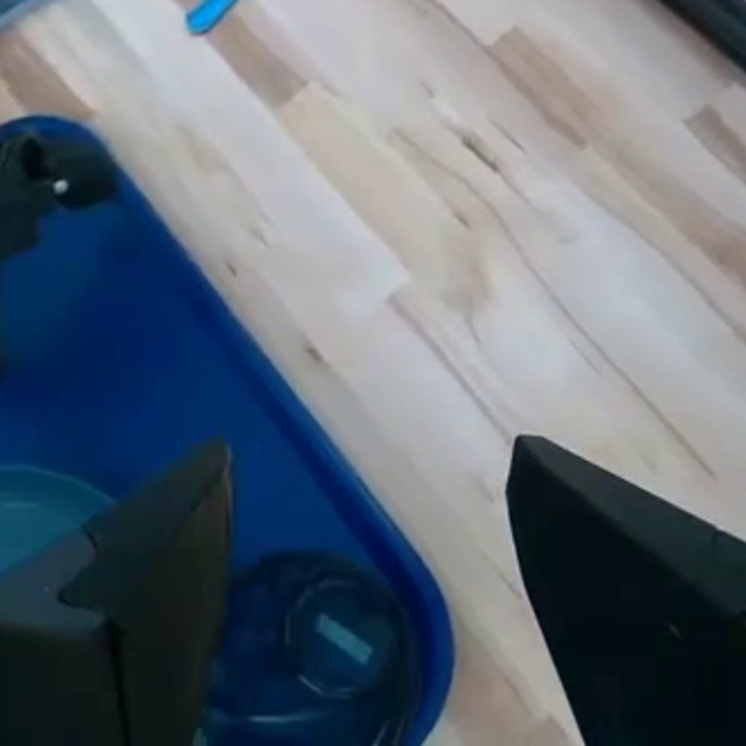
**Relative to the gripper, how far over to the left or right is the tray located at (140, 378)?
Options: 11.4 centimetres right | 11.4 centimetres left**
11.4 centimetres left

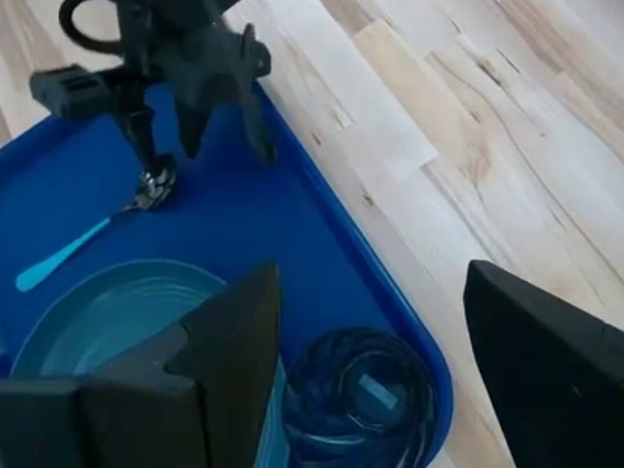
**Relative to the gripper, how far over to the left or right is the tray located at (251, 212)?
Options: 8.4 centimetres right | 8.4 centimetres left**
8.4 centimetres left

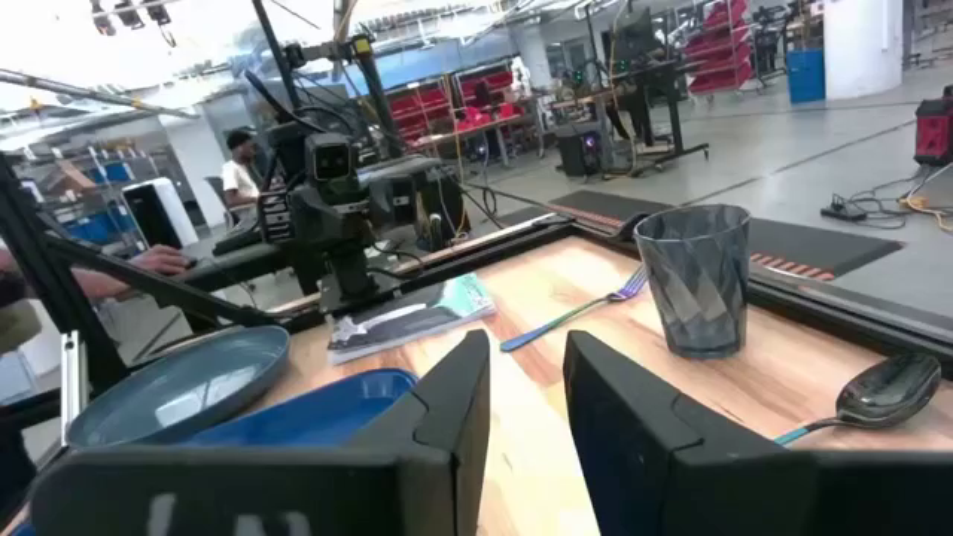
**Relative to the gripper, how far over to the left or right is the spoon?
Options: 24.4 centimetres right | 24.4 centimetres left**
24.4 centimetres right

